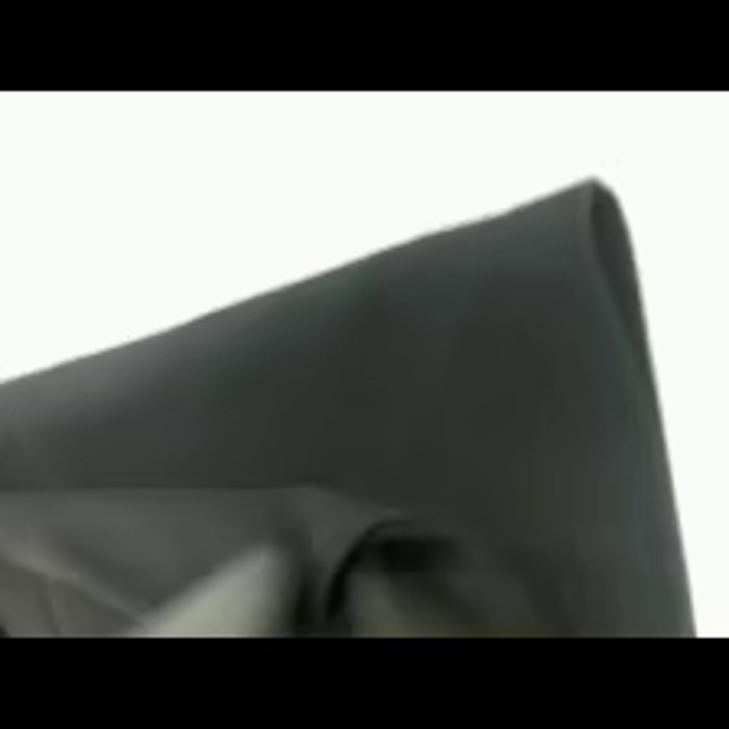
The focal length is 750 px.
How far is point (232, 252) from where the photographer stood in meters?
0.271

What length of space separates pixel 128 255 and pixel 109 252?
0.014m

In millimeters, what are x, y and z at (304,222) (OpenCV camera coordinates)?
(-4, -60, 245)

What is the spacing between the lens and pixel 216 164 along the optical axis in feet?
0.869

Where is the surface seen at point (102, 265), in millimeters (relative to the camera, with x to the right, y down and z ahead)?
(-94, -62, 329)

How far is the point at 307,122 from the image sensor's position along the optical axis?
23.3 centimetres

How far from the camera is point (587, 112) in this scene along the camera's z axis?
0.178 m

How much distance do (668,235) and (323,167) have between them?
0.350ft

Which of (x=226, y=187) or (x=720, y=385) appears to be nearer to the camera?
(x=720, y=385)

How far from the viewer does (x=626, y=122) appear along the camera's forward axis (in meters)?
0.172

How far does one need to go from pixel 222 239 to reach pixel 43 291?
5.46 inches

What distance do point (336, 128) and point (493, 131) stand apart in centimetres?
5.3

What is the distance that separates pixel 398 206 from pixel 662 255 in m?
0.074

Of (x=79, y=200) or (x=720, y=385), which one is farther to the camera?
(x=79, y=200)

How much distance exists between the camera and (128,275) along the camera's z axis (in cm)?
31.7

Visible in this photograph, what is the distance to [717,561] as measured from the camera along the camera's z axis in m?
0.186

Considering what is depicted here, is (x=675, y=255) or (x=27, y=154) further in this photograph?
(x=27, y=154)

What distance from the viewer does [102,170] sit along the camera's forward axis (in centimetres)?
31.1

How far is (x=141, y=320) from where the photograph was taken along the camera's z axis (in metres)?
0.319

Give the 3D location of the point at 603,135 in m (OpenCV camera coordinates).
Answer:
(0.068, -0.064, 0.177)

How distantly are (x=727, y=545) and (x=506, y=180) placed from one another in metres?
0.105
